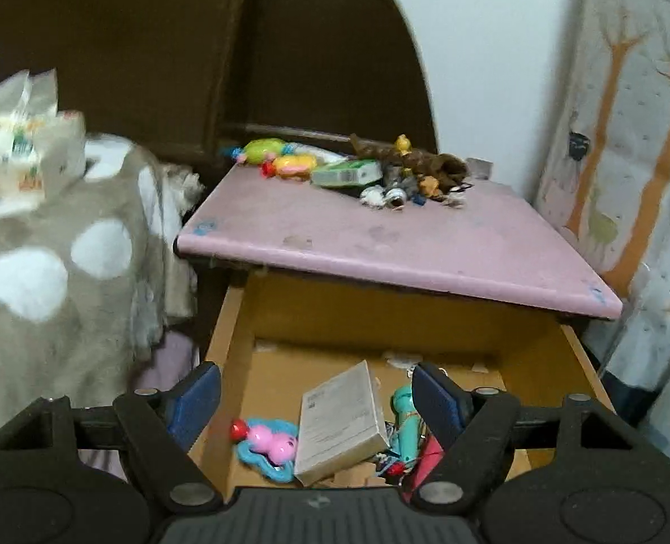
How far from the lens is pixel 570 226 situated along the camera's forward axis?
0.531 meters

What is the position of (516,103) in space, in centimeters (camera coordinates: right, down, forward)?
(32.7, -29.9, 66.6)

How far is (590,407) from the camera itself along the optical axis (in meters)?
0.084

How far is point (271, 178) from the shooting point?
531 mm

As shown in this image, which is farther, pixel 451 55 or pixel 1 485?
pixel 451 55

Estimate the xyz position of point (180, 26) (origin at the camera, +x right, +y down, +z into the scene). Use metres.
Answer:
(-0.200, -0.324, 0.465)

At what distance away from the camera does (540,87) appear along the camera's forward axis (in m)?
0.648

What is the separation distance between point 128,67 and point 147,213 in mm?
231

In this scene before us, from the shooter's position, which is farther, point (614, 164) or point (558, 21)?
point (558, 21)

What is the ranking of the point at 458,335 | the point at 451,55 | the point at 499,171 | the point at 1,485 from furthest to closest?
the point at 499,171 → the point at 451,55 → the point at 458,335 → the point at 1,485

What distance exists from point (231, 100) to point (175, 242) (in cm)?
26.9

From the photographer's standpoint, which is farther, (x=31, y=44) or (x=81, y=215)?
(x=31, y=44)

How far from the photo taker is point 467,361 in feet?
1.857

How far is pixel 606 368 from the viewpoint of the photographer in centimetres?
44.8

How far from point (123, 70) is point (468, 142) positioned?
1.886 ft

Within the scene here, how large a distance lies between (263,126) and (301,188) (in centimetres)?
21.5

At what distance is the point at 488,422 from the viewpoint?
8.4cm

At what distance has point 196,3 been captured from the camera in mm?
458

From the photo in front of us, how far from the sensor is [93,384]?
0.293 meters

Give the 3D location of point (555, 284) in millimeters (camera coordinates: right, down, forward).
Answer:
(234, 14, 408)

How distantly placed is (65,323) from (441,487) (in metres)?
0.306

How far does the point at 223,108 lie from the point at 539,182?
0.592 m

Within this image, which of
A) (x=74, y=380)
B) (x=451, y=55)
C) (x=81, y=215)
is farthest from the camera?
(x=451, y=55)
